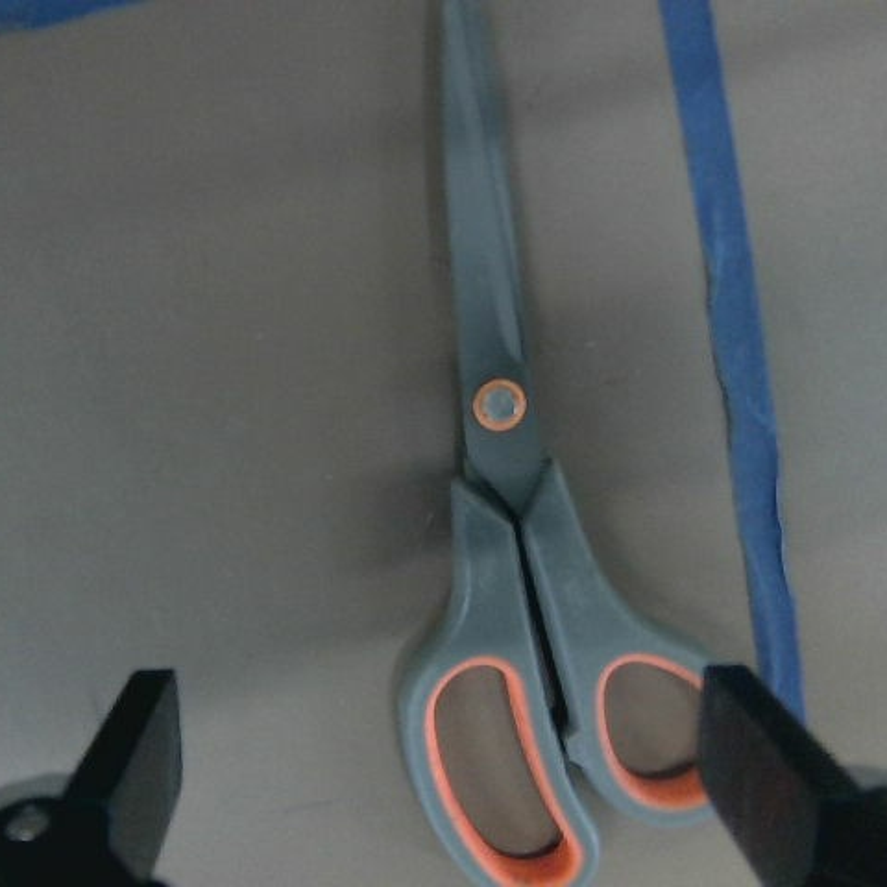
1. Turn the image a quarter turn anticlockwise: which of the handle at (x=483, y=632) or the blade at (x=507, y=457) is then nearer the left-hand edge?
the blade
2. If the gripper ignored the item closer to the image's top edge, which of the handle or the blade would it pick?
the handle
